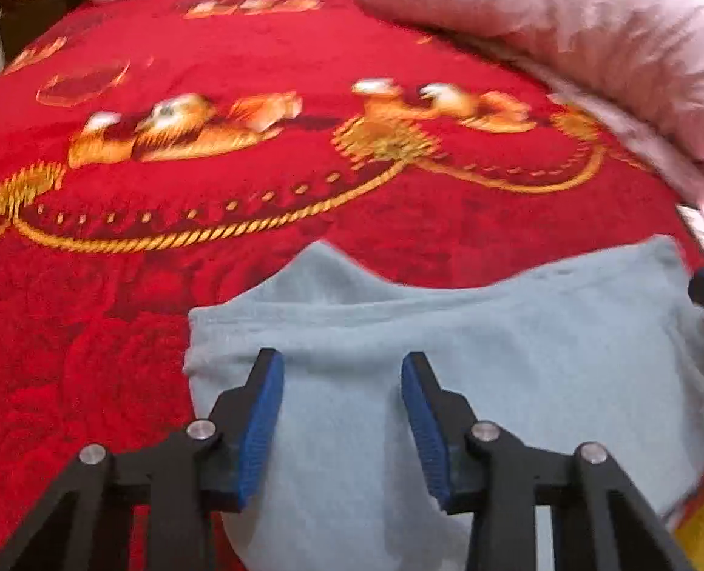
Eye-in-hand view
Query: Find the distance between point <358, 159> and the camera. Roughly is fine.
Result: 25 centimeters.
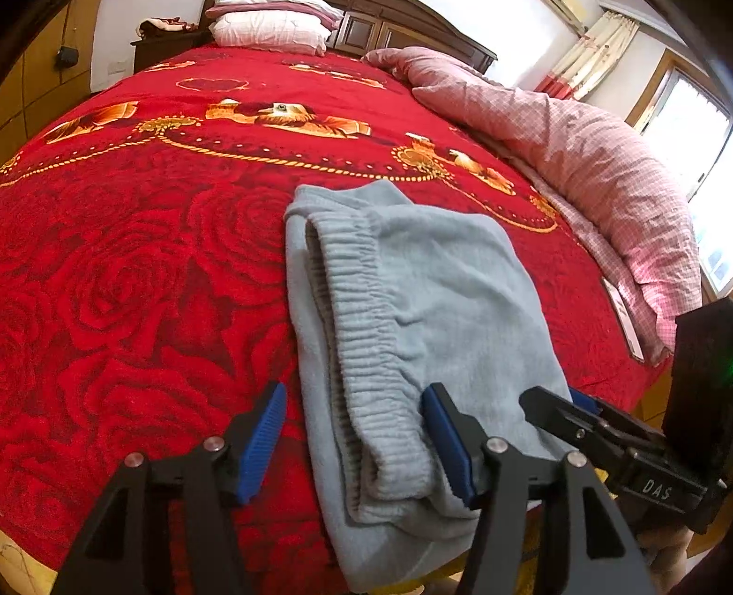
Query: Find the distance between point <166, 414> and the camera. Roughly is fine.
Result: 8 centimeters.
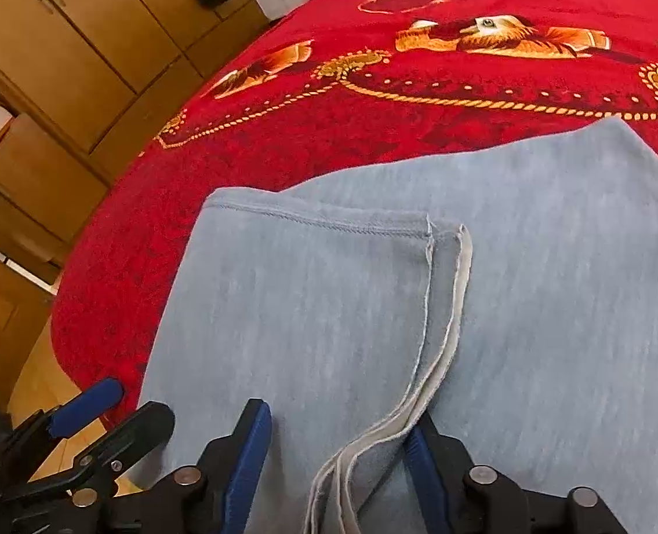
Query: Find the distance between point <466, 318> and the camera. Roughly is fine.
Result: 12 centimeters.
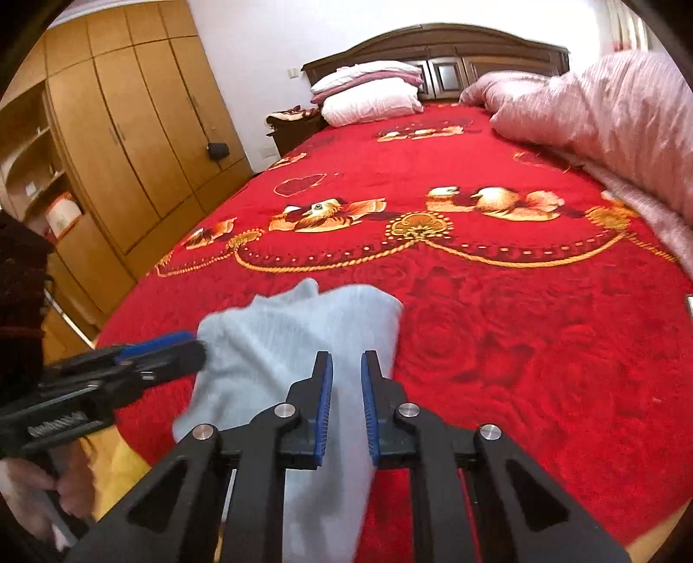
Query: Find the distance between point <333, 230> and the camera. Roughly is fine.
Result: 37 centimeters.
